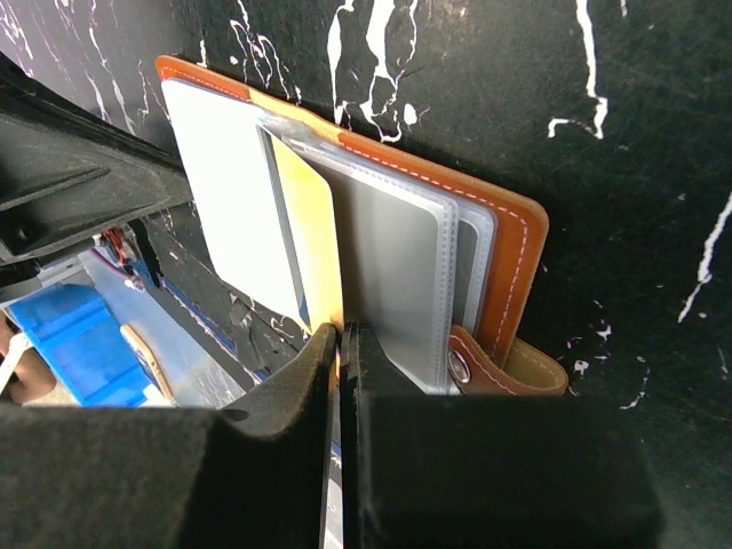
What is the projected distance from the fingertips to the card located at <246, 195> along the approach direction?
46 mm
does the gripper's pointing line pass within 20 mm of the card located at <246, 195>
no
